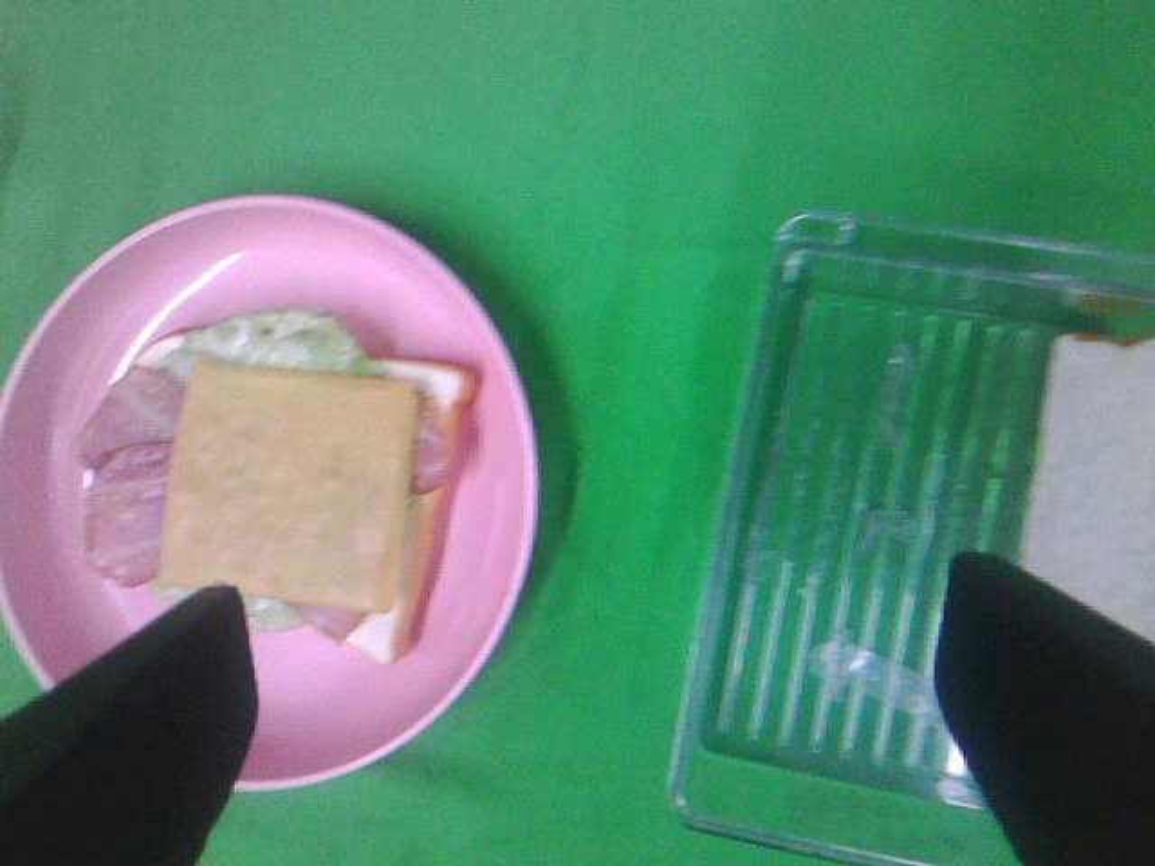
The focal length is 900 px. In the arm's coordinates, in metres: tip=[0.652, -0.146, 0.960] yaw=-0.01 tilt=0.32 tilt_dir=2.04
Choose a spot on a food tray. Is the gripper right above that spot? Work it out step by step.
Food tray: at (885, 450)
Where the gripper would land: (652, 435)
Gap right in the picture ~ 0.085 m
Gap up in the picture ~ -0.002 m
Picture right, in the arm's axes = (cos(yaw), sin(yaw)) = (cos(-0.01), sin(-0.01)) = (1.000, -0.010)
Picture up, in the arm's axes = (-sin(yaw), cos(yaw)) = (0.010, 1.000)
Move = gap right * picture right + gap up * picture up = 0.085 * (1.000, -0.010) + (-0.002) * (0.010, 1.000) = (0.085, -0.003) m
New position = tip + move = (0.652, -0.146) + (0.085, -0.003) = (0.737, -0.149) m
Distance to move = sqrt(0.085**2 + (-0.003)**2) = 0.085 m
Lined up (within 0.02 m)? 0.085 >= 0.02, so no
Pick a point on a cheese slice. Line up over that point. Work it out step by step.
Cheese slice: at (291, 477)
Where the gripper would land: (652, 435)
Gap right in the picture ~ -0.127 m
Gap up in the picture ~ -0.014 m
Picture right, in the arm's axes = (cos(yaw), sin(yaw)) = (cos(-0.01), sin(-0.01)) = (1.000, -0.010)
Picture up, in the arm's axes = (-sin(yaw), cos(yaw)) = (0.010, 1.000)
Move = gap right * picture right + gap up * picture up = -0.127 * (1.000, -0.010) + (-0.014) * (0.010, 1.000) = (-0.127, -0.013) m
New position = tip + move = (0.652, -0.146) + (-0.127, -0.013) = (0.525, -0.159) m
Distance to move = sqrt((-0.127)**2 + (-0.013)**2) = 0.128 m
Lined up before moving (within 0.02 m)? 0.128 >= 0.02, so no
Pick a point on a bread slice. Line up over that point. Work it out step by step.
Bread slice: at (1089, 533)
Where the gripper would land: (652, 435)
Gap right in the picture ~ 0.141 m
Gap up in the picture ~ -0.024 m
Picture right, in the arm's axes = (cos(yaw), sin(yaw)) = (cos(-0.01), sin(-0.01)) = (1.000, -0.010)
Picture up, in the arm's axes = (-sin(yaw), cos(yaw)) = (0.010, 1.000)
Move = gap right * picture right + gap up * picture up = 0.141 * (1.000, -0.010) + (-0.024) * (0.010, 1.000) = (0.141, -0.025) m
New position = tip + move = (0.652, -0.146) + (0.141, -0.025) = (0.793, -0.171) m
Distance to move = sqrt(0.141**2 + (-0.025)**2) = 0.143 m
Lined up before moving (within 0.02 m)? 0.143 >= 0.02, so no
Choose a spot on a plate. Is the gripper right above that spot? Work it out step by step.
Plate: at (219, 260)
Where the gripper would land: (652, 435)
Gap right in the picture ~ -0.168 m
Gap up in the picture ~ 0.064 m
Picture right, in the arm's axes = (cos(yaw), sin(yaw)) = (cos(-0.01), sin(-0.01)) = (1.000, -0.010)
Picture up, in the arm's axes = (-sin(yaw), cos(yaw)) = (0.010, 1.000)
Move = gap right * picture right + gap up * picture up = -0.168 * (1.000, -0.010) + 0.064 * (0.010, 1.000) = (-0.167, 0.066) m
New position = tip + move = (0.652, -0.146) + (-0.167, 0.066) = (0.485, -0.080) m
Distance to move = sqrt((-0.167)**2 + 0.066**2) = 0.180 m
Lined up (within 0.02 m)? 0.180 >= 0.02, so no
